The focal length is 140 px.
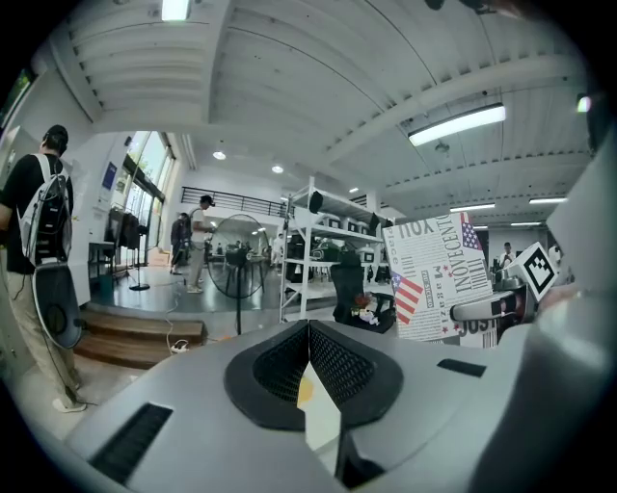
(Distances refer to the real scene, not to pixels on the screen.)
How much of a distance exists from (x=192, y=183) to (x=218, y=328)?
7.21m

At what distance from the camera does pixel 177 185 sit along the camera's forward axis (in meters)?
4.76

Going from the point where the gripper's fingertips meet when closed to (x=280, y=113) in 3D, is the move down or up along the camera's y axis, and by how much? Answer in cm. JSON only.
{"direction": "up", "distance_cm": 181.2}

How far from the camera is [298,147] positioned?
204.3 cm

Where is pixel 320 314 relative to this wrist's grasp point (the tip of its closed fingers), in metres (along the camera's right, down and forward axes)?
(0.203, 0.977, 2.035)

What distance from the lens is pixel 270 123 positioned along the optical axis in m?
1.66

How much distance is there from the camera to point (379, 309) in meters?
1.58

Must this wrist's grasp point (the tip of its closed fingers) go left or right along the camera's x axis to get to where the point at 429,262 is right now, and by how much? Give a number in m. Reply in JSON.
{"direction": "right", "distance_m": 0.189}

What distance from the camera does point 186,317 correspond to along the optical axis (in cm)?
136.8

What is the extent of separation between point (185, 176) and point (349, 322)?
8531 mm

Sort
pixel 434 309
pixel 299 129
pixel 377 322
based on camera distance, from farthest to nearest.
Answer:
pixel 299 129 > pixel 377 322 > pixel 434 309

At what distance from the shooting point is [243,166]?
6.18 m

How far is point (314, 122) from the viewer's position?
1640 millimetres

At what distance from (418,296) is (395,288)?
0.04 metres

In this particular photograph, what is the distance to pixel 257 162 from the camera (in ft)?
19.55

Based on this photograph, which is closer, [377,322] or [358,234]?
[377,322]

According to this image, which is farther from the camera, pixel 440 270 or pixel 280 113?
pixel 280 113

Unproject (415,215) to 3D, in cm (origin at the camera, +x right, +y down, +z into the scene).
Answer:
(373.0, -113.0, 426.9)

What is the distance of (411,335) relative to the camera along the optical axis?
18.0cm

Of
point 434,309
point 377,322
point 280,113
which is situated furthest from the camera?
point 280,113

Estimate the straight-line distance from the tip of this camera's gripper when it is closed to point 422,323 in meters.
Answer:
0.19

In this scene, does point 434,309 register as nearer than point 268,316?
Yes

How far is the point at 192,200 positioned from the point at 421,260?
8079 mm

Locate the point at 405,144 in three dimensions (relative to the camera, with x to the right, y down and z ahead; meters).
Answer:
(1.542, -1.623, 1.752)

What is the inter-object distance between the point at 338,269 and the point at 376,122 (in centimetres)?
191.1

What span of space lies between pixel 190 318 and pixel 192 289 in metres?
1.08

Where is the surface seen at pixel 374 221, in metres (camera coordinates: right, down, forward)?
(1.058, -0.411, 2.150)
